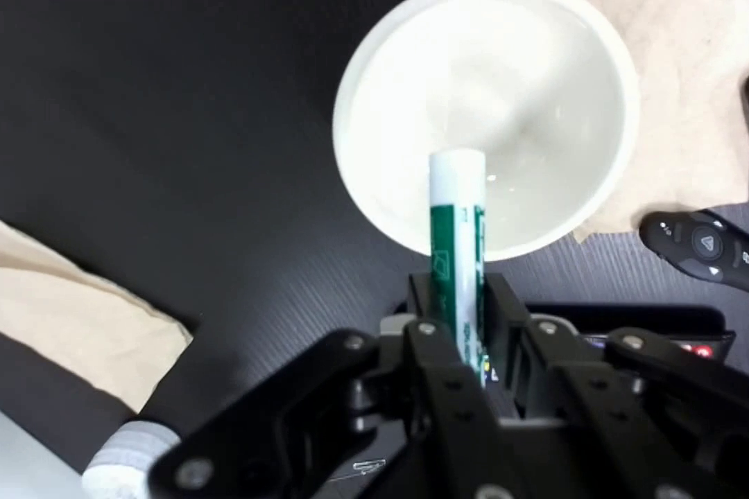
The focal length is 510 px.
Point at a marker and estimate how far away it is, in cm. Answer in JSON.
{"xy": [455, 236], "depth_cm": 15.2}
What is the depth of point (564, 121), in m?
0.250
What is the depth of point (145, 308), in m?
0.371
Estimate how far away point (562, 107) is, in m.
0.250
